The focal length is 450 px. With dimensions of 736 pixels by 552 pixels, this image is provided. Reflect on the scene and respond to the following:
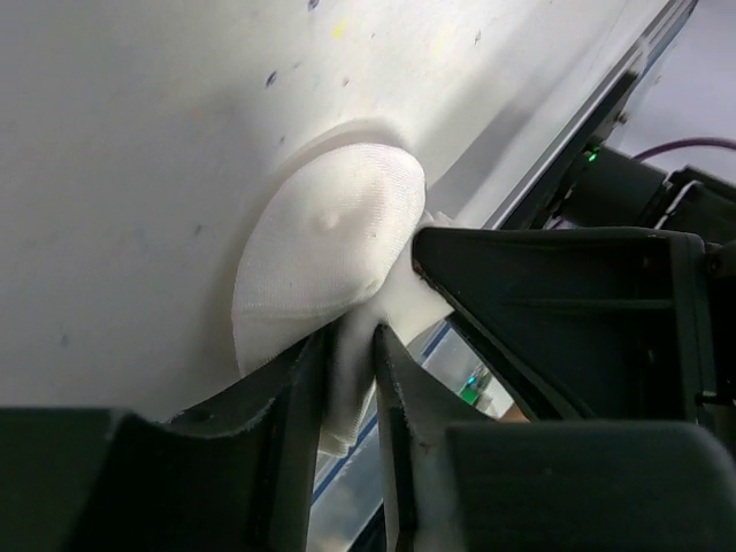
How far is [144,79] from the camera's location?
6.3 centimetres

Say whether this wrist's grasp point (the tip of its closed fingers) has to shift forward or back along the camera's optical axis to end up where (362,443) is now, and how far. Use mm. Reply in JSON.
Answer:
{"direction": "forward", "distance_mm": 149}

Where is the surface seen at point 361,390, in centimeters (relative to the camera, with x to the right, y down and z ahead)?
(-0.1, 3.4, 13.6)

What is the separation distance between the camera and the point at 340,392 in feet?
0.440

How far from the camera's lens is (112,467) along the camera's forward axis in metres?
0.037

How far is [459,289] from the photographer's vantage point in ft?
0.478

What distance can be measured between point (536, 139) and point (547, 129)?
0.64 inches

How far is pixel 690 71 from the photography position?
509mm

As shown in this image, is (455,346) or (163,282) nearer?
(163,282)

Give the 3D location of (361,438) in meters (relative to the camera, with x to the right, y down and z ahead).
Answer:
(-0.003, 0.103, 0.291)

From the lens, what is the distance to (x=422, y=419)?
73mm

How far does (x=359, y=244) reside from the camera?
0.118m

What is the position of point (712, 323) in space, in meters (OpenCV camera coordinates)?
(0.104, 0.013, 0.134)

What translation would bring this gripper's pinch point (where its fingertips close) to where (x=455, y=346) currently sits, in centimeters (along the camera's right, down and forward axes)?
(8.5, 4.2, 24.8)

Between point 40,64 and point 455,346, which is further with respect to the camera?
point 455,346

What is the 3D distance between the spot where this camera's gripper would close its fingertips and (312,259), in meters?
0.044

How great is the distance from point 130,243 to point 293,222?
0.038 meters

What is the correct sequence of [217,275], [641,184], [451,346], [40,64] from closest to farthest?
[40,64]
[217,275]
[641,184]
[451,346]

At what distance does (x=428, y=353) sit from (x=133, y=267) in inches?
9.91

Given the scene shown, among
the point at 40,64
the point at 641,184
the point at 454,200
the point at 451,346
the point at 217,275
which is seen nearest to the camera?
the point at 40,64

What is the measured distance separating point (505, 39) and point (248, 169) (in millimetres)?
109

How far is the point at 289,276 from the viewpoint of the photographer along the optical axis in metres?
0.111

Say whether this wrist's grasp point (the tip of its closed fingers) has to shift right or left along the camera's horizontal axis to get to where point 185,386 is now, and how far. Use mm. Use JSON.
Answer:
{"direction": "left", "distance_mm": 39}

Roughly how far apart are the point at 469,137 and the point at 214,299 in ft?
0.384

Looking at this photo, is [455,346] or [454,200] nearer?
[454,200]

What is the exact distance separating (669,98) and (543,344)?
0.569 meters

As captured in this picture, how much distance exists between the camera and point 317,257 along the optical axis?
113 millimetres
